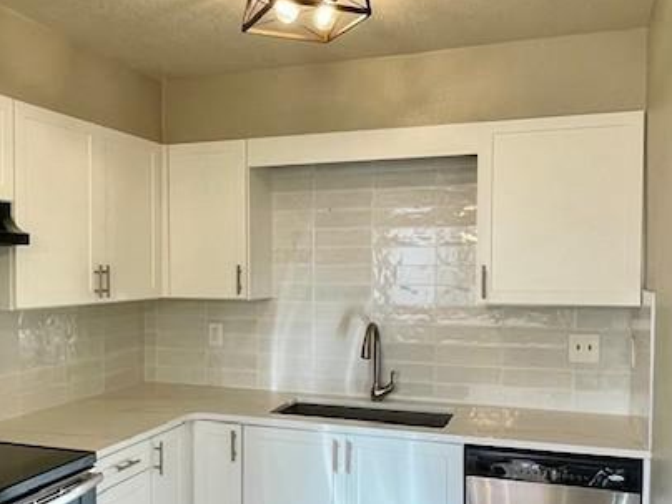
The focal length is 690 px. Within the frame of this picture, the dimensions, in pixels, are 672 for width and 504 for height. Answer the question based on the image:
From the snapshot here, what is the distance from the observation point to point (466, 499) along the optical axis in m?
2.62

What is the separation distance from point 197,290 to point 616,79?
200 centimetres

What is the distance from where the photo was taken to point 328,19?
7.68 ft

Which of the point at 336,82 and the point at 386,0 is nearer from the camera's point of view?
the point at 386,0

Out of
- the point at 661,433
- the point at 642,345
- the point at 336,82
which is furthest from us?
the point at 336,82

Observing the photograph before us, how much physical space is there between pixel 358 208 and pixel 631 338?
4.27 feet

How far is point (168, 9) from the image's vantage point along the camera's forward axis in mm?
2563

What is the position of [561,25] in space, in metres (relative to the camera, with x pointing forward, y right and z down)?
(2.86, 0.88, -0.88)

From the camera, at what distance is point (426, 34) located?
9.53 feet

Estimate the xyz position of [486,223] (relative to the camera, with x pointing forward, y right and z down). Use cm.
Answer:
(286, 60, -11)

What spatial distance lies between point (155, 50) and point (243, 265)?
103cm

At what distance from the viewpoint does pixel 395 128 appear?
3.05 metres

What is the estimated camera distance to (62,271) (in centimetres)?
255

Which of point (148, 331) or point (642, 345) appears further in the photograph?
point (148, 331)

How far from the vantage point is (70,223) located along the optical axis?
2.61m

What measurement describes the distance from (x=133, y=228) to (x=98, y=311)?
50cm

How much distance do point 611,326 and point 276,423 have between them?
1.45 meters

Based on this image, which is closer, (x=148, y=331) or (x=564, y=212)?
(x=564, y=212)

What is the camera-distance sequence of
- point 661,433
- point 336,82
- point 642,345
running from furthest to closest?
point 336,82
point 642,345
point 661,433

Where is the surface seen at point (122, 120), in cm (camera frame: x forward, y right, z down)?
(323, -101, -62)

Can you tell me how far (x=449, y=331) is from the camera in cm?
320

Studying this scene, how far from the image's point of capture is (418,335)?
3.24 metres

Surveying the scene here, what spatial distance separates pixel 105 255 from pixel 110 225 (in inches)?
5.3
